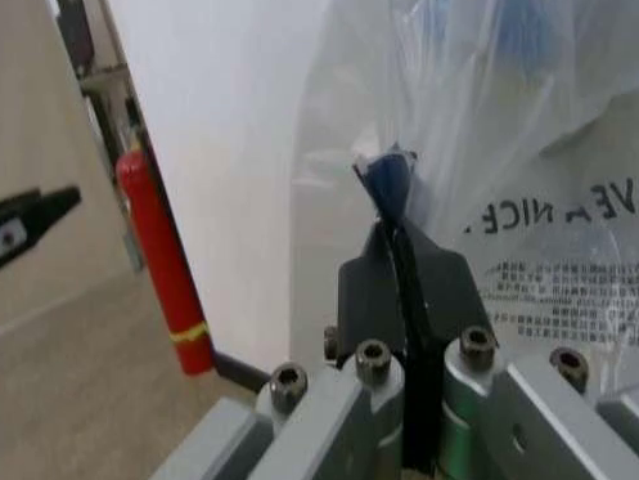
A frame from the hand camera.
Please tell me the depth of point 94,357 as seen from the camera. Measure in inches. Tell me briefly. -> Approximately 51.9 inches.
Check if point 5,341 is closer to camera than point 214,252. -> No
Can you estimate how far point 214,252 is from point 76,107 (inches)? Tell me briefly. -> The distance is about 54.7 inches.
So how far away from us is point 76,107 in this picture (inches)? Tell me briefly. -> About 73.6 inches.
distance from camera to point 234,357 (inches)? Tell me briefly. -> About 37.2 inches from the camera.
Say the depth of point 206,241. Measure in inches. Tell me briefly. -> I'd say 34.1 inches.
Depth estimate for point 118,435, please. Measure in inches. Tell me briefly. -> Estimated at 37.4 inches.
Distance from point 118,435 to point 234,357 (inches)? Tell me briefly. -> My estimate is 11.2 inches.
